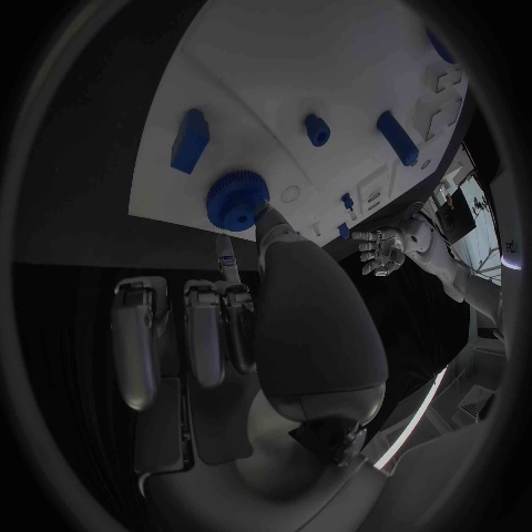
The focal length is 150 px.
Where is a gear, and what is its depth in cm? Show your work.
Position in the image: (236, 200)
Endpoints: (218, 227), (253, 171)
Apparent span = √((253 − 218)² + (227 − 171)²) = 66 px
True span ≈ 5.4 cm
Distance from the camera = focal length × true span / apparent span = 150 × 5.4 / 66 = 12.3 cm
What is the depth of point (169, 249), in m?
0.18
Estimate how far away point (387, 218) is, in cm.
37.1
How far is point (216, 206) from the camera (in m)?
0.12
